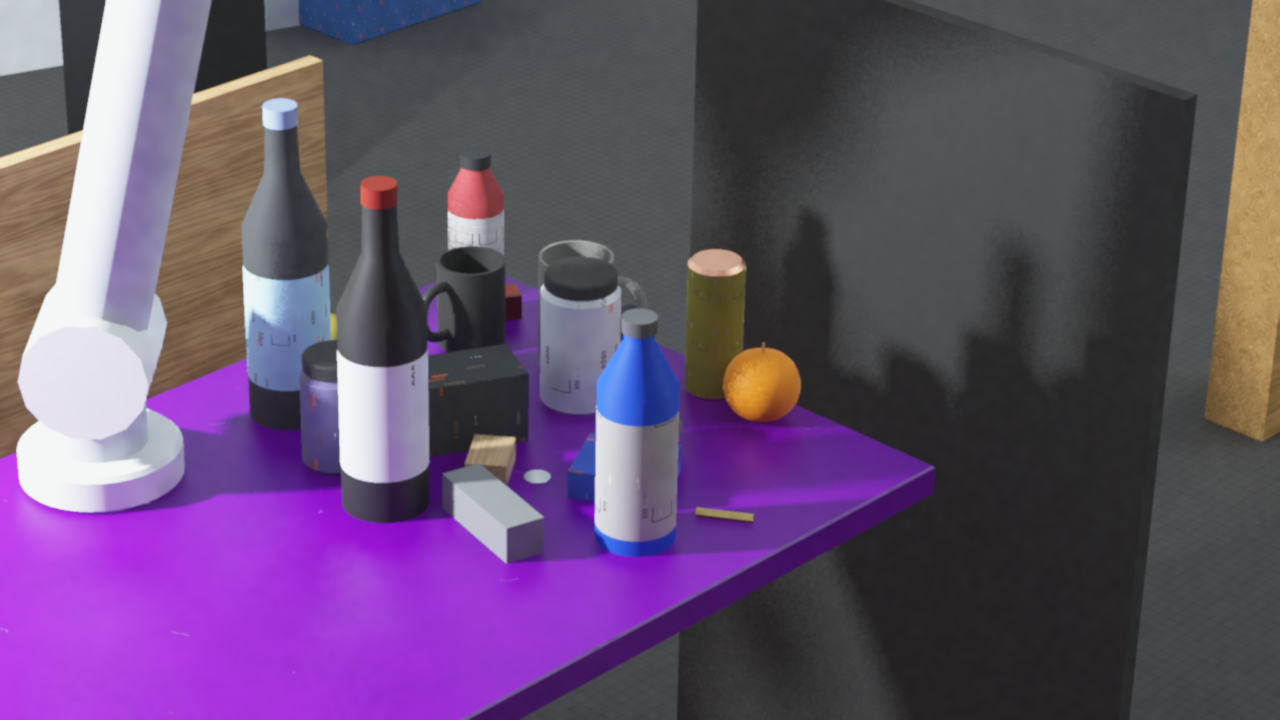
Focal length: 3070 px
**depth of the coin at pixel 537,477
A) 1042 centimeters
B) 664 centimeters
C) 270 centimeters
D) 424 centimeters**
C)

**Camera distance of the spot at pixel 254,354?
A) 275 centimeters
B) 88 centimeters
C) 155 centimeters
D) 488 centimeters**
A)

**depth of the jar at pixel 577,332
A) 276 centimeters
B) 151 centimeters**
A)

